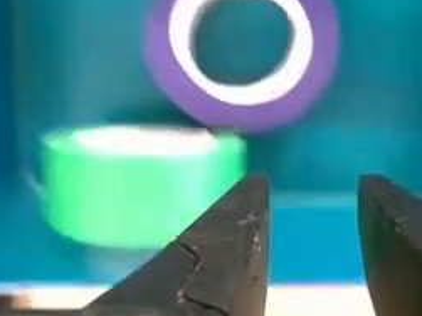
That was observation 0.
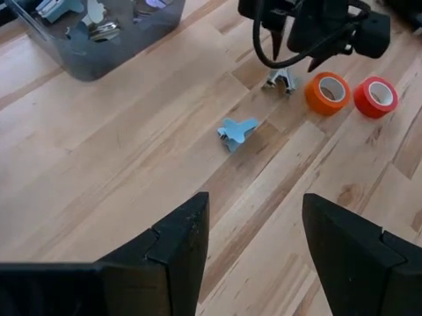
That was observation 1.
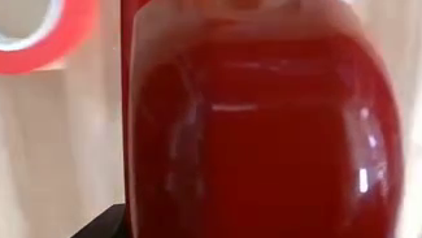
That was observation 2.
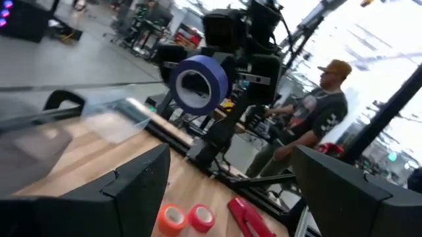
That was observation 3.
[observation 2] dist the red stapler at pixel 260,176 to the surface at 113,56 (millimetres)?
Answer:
about 148 millimetres
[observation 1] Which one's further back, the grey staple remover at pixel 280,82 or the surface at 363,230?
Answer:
the grey staple remover at pixel 280,82
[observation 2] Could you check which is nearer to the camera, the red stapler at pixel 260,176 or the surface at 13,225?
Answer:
the red stapler at pixel 260,176
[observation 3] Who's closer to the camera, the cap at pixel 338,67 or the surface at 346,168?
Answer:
the surface at 346,168
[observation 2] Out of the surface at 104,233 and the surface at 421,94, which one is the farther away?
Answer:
the surface at 421,94
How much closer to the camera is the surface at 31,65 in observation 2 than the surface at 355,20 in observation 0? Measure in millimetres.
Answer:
33 millimetres
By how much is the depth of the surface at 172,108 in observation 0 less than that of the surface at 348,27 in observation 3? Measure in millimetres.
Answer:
3731 millimetres
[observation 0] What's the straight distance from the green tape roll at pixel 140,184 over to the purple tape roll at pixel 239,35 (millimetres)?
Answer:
about 77 millimetres
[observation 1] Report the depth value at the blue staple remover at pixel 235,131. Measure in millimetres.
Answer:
about 354 millimetres
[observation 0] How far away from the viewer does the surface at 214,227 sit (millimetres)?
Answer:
about 80 millimetres
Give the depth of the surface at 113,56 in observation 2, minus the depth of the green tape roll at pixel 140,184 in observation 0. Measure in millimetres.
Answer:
37 millimetres
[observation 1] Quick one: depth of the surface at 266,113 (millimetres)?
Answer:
about 402 millimetres
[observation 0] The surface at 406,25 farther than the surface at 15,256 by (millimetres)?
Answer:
about 32 millimetres
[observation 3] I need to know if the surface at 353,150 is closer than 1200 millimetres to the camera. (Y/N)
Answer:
Y
